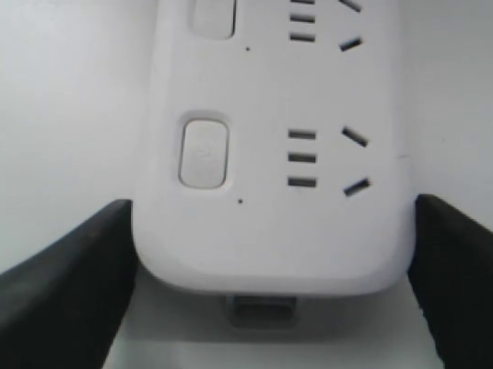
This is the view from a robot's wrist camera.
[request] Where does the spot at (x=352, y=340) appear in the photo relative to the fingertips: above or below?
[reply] below
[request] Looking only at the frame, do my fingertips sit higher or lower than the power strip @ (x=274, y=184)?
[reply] lower
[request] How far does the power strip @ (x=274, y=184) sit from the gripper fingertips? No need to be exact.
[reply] approx. 2 cm
